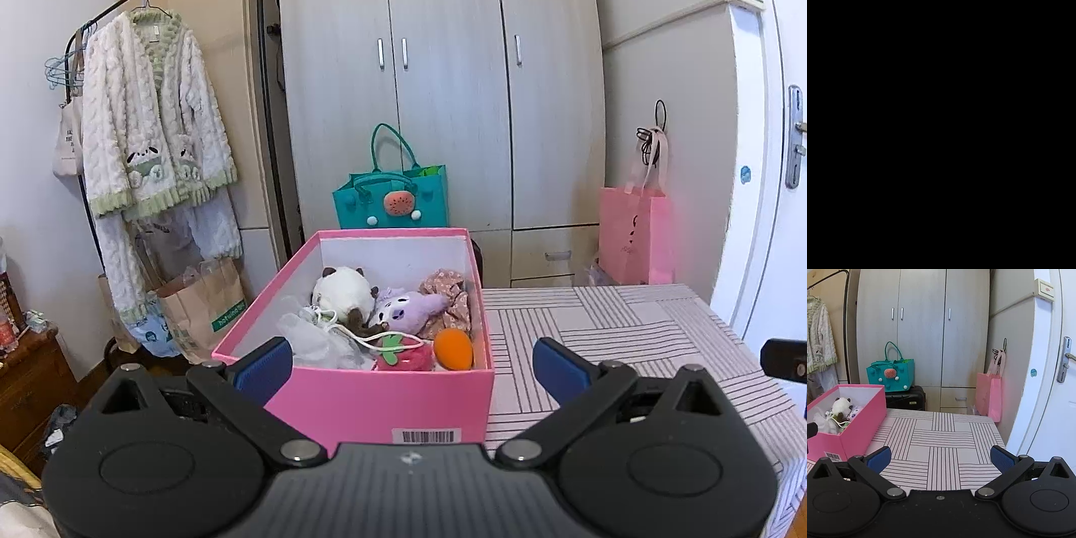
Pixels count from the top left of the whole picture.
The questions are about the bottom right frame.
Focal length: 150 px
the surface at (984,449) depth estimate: 41 cm
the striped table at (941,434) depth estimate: 46 cm
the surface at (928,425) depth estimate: 50 cm
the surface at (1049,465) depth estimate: 7 cm
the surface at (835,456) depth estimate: 26 cm
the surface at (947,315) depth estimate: 104 cm
